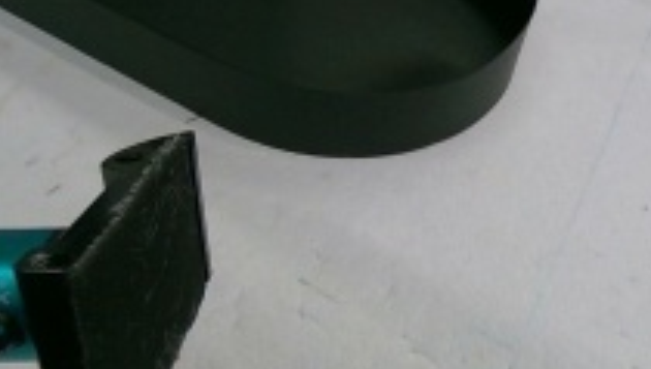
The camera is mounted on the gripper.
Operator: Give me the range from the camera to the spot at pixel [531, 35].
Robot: 29.0 centimetres
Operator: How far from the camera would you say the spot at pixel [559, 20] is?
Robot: 29.9 centimetres
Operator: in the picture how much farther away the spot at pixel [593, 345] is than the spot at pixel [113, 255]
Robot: 11.0 centimetres
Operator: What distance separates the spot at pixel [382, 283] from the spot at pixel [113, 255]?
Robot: 13.0 centimetres
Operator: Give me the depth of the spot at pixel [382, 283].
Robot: 20.3 centimetres
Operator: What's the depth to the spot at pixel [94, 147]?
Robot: 23.2 centimetres
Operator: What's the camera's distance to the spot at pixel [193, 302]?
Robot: 11.2 centimetres
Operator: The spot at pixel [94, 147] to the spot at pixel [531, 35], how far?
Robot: 18.4 centimetres
